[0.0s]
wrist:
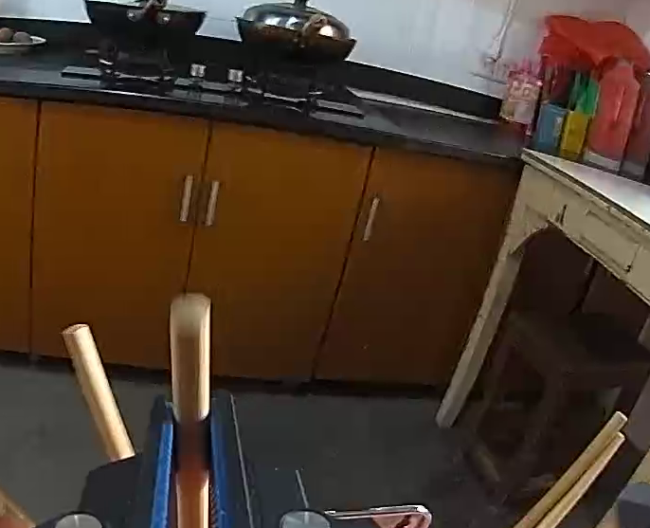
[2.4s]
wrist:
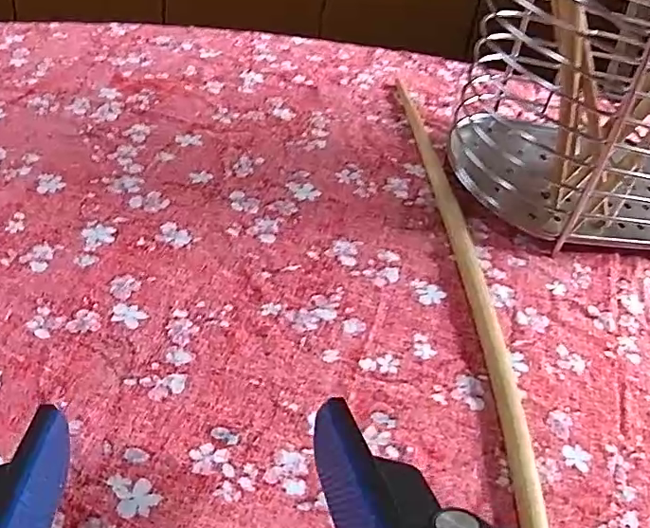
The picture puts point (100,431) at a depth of 0.14 m.
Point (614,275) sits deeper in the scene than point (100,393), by 0.08 m.
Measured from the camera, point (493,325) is 0.18 m away.
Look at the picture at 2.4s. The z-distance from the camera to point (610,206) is 0.24 m.
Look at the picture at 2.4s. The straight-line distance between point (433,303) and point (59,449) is 0.13 m.
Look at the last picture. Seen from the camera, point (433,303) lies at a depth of 0.19 m.
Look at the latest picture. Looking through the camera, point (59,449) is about 0.10 m away.
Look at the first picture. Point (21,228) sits 1.20 m from the camera.
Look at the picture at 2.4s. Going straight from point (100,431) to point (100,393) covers 0.01 m.
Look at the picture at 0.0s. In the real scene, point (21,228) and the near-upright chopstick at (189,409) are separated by 1.28 m, point to point.
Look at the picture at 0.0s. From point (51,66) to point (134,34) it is 0.22 m.
